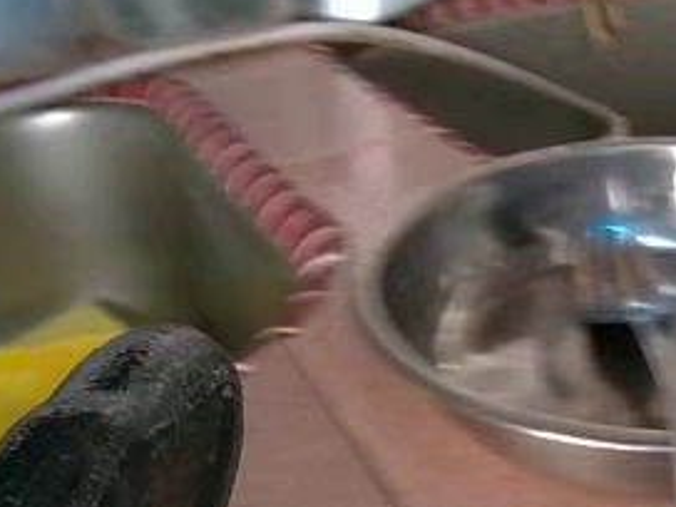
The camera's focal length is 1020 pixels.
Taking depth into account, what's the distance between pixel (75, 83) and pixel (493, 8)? 24.5cm
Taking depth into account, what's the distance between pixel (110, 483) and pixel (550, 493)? 14.3cm
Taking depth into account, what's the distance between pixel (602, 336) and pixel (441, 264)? 4.5cm
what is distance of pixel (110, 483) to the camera 7.3cm
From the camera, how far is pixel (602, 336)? 24.8cm
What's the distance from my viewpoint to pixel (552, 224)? 27.8cm
